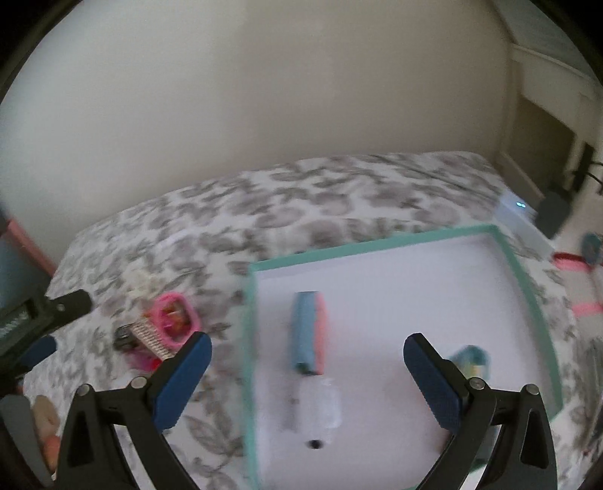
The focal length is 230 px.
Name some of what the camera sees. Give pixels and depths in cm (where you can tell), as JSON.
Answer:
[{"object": "clear case", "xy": [320, 407]}, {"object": "light", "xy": [521, 205]}, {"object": "blue-and-pink block", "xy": [308, 331], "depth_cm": 17.6}, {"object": "teal-rimmed tray", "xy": [377, 247], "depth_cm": 23.1}, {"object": "blurred teal toy", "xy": [471, 362], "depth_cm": 10.9}]

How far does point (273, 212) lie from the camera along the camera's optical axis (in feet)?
1.077

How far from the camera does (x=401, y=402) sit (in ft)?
0.522

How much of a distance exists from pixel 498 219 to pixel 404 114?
0.260 meters

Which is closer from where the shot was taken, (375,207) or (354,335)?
(354,335)

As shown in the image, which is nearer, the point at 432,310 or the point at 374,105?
the point at 432,310

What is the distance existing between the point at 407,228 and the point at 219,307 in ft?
0.790

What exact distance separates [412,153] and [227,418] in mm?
488

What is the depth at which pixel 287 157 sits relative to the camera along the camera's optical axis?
435mm

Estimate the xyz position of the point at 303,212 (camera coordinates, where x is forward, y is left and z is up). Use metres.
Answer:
(0.316, 0.002, 0.074)

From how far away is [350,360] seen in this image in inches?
7.50

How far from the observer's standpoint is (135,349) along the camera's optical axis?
0.232m

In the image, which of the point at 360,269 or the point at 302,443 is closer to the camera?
the point at 302,443

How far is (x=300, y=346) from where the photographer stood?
168mm

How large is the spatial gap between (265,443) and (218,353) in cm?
10.6

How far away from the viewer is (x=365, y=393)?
17.1cm

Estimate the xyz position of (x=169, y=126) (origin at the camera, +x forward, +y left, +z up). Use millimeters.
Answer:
(366, 291, 297)

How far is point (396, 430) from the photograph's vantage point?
0.479ft
